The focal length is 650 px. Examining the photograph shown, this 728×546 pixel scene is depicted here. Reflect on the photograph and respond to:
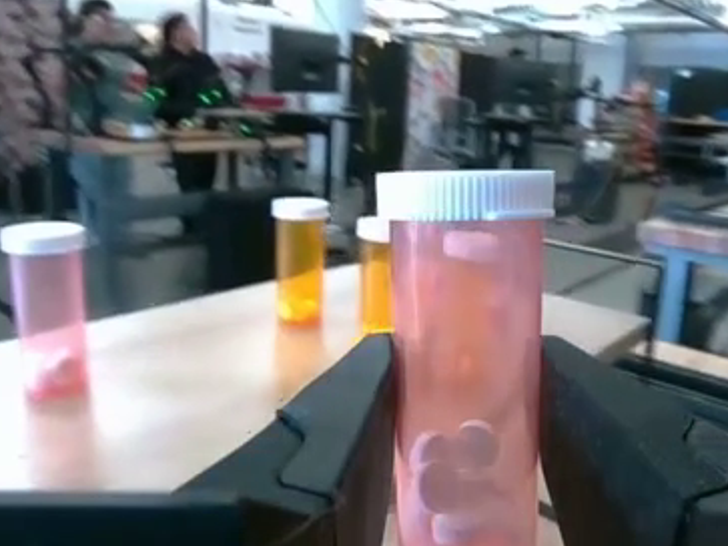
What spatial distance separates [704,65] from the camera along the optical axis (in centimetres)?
453.5

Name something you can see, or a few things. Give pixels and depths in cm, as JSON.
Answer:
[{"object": "pink medicine bottle", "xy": [468, 398], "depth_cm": 9.5}]

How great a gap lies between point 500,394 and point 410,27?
5.145 meters

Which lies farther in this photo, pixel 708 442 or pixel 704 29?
pixel 704 29

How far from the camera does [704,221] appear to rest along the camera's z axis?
1525 mm

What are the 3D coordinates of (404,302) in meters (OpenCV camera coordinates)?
(0.006, 0.004, 0.098)

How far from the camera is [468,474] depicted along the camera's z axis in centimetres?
9.7

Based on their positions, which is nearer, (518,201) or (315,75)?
(518,201)

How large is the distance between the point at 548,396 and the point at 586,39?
523.1cm

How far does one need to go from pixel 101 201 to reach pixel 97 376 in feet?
9.842

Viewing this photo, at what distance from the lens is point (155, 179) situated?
3.207 m

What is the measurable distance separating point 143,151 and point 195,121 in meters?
0.541

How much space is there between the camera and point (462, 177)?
3.52 inches

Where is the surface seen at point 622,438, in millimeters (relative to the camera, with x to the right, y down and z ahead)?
(29, 18, 70)

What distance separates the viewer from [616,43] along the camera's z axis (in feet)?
15.360

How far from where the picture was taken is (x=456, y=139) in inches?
198.94

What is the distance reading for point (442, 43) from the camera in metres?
4.880

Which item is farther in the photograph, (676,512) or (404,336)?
(404,336)
